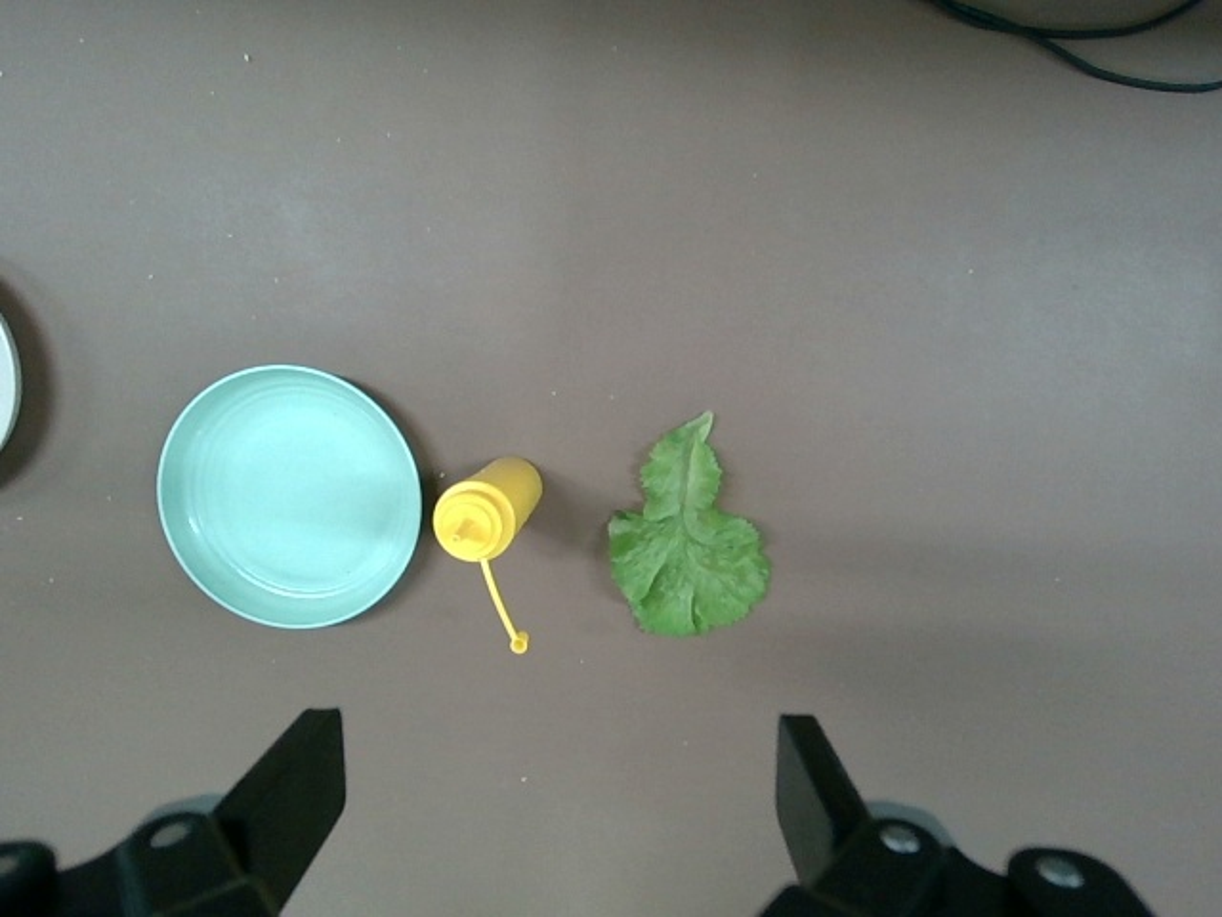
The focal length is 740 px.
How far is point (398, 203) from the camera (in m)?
0.54
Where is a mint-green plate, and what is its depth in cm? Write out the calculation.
Pixel: (287, 476)
Edges: (193, 400), (385, 592)
Size in the image = √((385 - 193)² + (592 - 400)²) = 272 px
Real size ≈ 19.8 cm
Distance from the camera = focal length × real size / size in the image = 740 × 19.8 / 272 = 53.9 cm
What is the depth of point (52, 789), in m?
0.61
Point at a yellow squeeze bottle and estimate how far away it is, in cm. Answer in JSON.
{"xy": [485, 507], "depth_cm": 41.4}
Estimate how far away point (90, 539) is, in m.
0.58
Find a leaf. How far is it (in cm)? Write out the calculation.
Pixel: (690, 564)
Edges: (648, 458), (714, 627)
Size in the image = √((714 - 648)² + (627 - 458)²) = 181 px
Real size ≈ 14.1 cm
Distance from the camera = focal length × real size / size in the image = 740 × 14.1 / 181 = 57.6 cm
